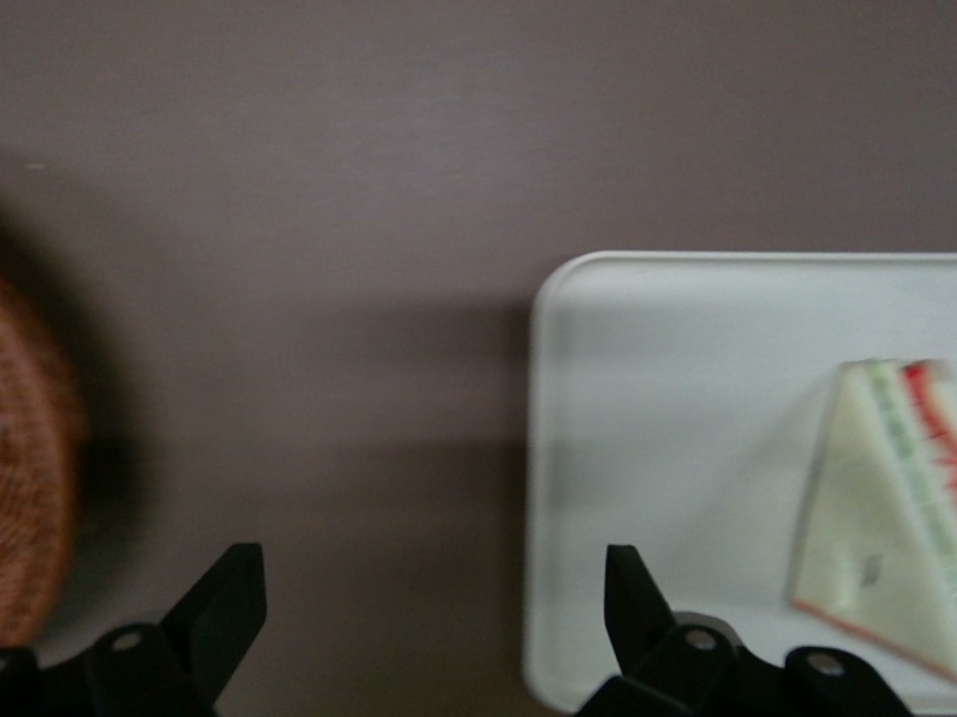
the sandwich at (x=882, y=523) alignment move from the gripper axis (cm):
22 to the right, 5 down
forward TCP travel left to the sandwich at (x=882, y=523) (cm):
12
